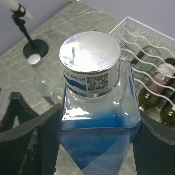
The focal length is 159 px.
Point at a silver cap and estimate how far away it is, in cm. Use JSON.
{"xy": [90, 54], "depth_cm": 8.1}
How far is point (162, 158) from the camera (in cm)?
6.3
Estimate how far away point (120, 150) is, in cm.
12.2
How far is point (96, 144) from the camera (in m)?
0.112
